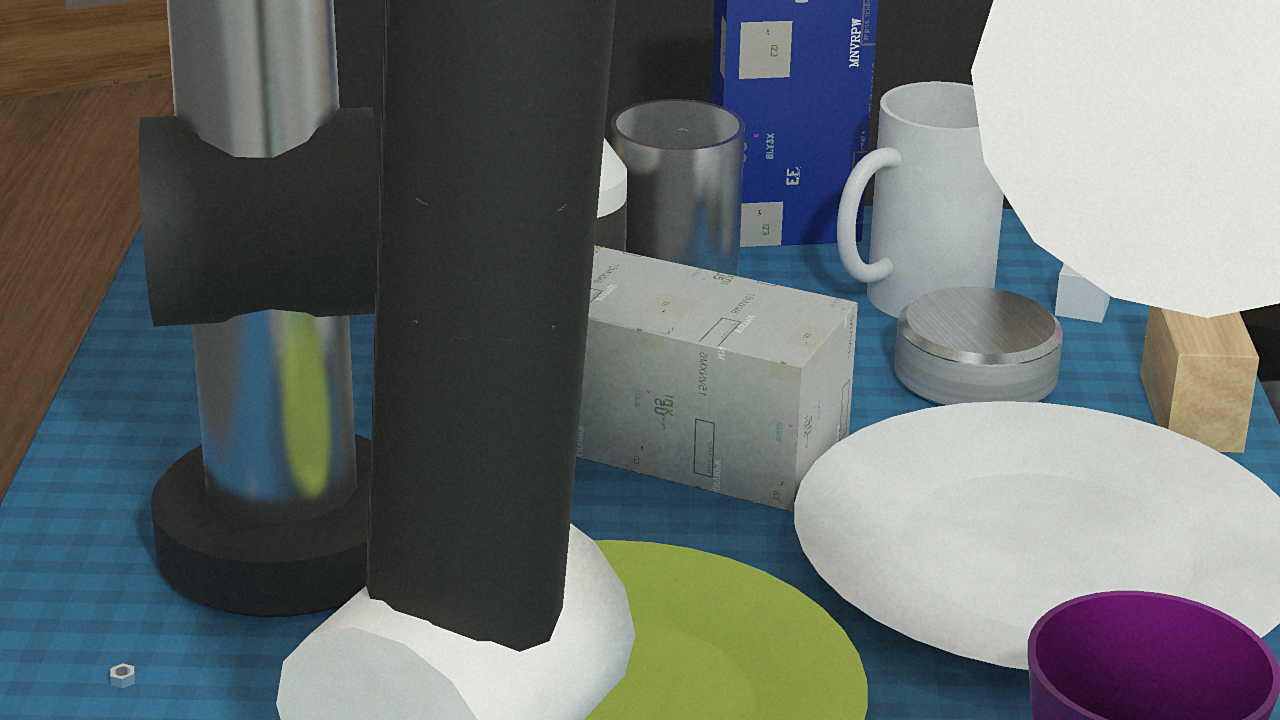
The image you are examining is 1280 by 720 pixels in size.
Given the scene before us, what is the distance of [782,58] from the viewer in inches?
50.64

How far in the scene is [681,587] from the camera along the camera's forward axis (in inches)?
39.52

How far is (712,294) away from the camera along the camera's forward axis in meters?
1.107

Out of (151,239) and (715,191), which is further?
(715,191)

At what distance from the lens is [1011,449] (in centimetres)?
111.9

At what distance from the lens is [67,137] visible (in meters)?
3.273

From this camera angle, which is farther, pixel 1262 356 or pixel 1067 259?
pixel 1262 356

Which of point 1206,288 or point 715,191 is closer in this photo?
point 1206,288

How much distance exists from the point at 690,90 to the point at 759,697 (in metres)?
0.761

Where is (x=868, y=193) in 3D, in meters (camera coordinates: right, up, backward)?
(0.166, 0.121, -1.665)

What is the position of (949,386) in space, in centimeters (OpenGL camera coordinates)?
(15.7, -1.3, -116.1)

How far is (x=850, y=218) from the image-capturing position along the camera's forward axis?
1216 millimetres

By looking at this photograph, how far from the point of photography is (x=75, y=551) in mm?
1041

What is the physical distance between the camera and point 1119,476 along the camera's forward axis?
110.2cm

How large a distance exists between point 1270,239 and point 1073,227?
0.037 m

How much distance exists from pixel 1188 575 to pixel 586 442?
0.292 metres

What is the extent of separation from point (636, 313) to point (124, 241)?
6.566 ft
